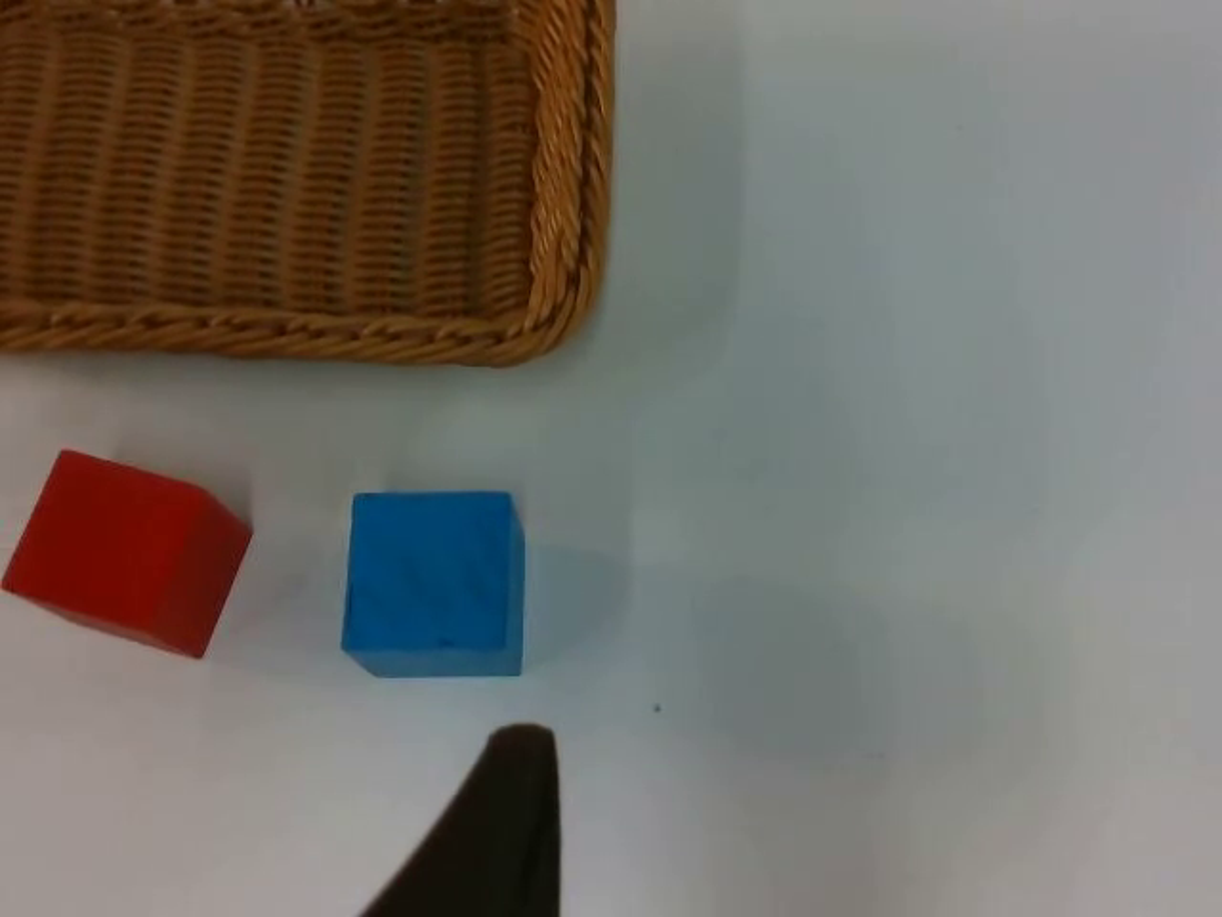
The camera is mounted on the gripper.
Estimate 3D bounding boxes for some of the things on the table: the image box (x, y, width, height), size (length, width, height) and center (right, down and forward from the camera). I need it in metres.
- blue cube: [342, 493, 183, 185], [0.051, 0.051, 0.051], [-0.052, 0.044, 0.371] m

